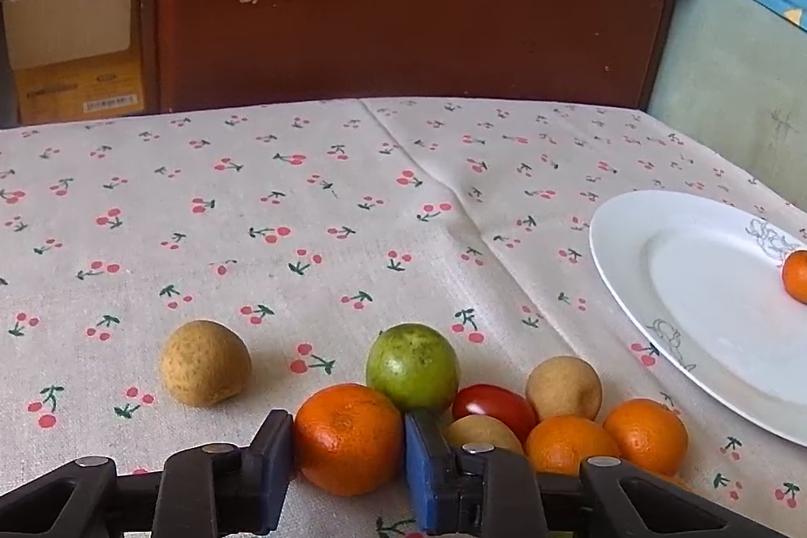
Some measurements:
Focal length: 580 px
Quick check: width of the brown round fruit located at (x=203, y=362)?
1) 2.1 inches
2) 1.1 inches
2
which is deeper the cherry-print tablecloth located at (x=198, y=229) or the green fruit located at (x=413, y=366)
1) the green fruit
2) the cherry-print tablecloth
2
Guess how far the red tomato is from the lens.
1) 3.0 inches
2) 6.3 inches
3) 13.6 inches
2
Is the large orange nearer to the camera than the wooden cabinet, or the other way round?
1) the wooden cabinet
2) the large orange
2
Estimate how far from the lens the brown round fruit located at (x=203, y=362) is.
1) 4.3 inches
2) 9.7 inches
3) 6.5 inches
3
